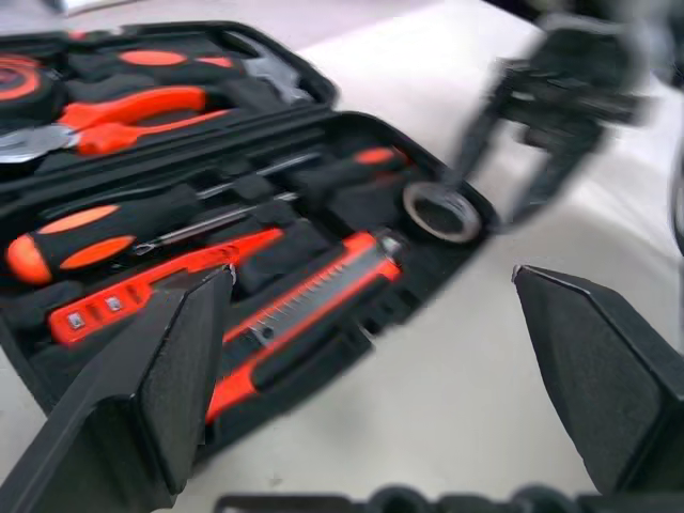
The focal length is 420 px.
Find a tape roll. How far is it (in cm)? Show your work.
Pixel: (440, 212)
Opposite edges: (403, 193), (480, 231)
Span in the image = sqrt((480 - 403)^2 + (231 - 193)^2) = 86 px
Real span ≈ 4.9 cm
Distance = focal length * real span / span in the image = 420 * 4.9 / 86 = 23.9 cm
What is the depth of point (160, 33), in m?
0.278
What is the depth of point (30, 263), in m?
0.160
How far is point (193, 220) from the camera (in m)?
0.197
